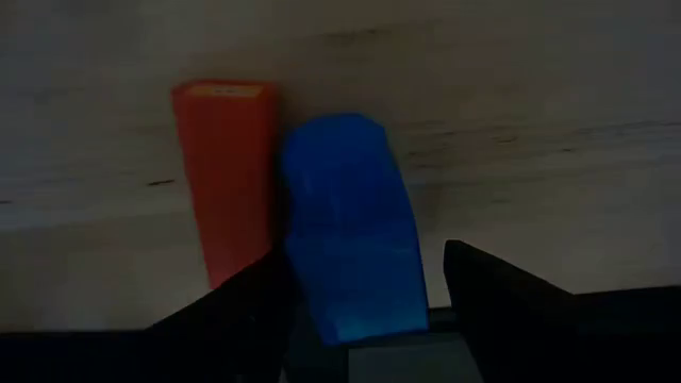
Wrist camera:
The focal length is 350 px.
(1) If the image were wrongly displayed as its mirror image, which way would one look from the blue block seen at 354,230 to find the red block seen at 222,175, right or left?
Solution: Right.
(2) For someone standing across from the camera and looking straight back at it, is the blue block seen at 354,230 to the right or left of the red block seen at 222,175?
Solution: Left.
